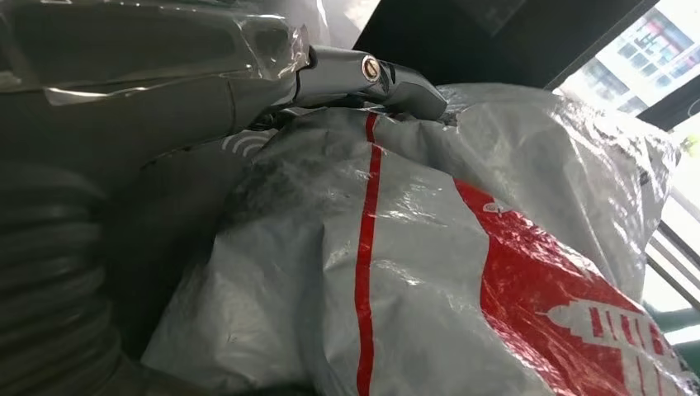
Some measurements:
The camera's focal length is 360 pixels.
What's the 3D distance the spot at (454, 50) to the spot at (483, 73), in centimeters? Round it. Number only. 3
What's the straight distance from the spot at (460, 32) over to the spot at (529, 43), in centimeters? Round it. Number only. 5
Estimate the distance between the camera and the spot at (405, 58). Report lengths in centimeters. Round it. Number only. 31
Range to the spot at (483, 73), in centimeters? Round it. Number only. 27
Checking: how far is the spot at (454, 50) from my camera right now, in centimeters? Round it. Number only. 28
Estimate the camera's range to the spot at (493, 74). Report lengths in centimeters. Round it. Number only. 27
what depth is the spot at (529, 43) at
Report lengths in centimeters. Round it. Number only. 25
